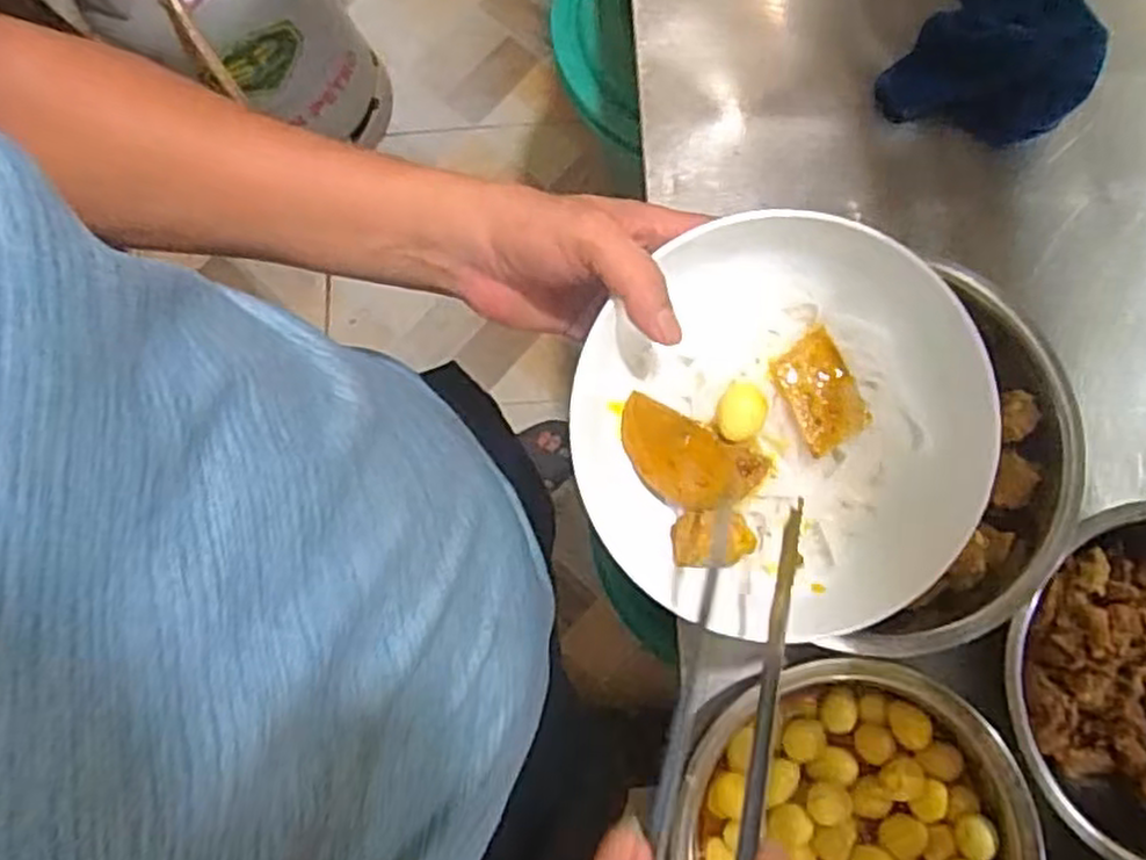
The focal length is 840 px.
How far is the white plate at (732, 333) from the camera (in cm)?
40.6
